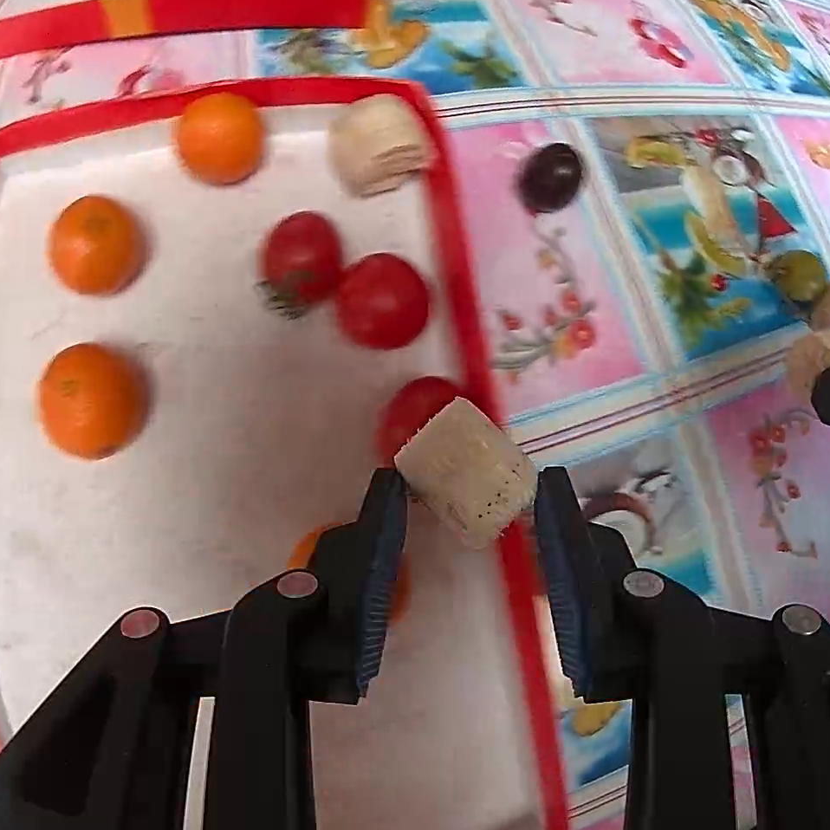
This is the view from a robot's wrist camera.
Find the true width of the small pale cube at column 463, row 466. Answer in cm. I'd put it at 2.8 centimetres.
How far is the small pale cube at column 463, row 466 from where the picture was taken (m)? 0.110 metres.
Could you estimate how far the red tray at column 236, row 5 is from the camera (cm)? Looks like 20.5 centimetres.
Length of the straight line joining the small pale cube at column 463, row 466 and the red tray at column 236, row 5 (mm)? roughly 242 millimetres
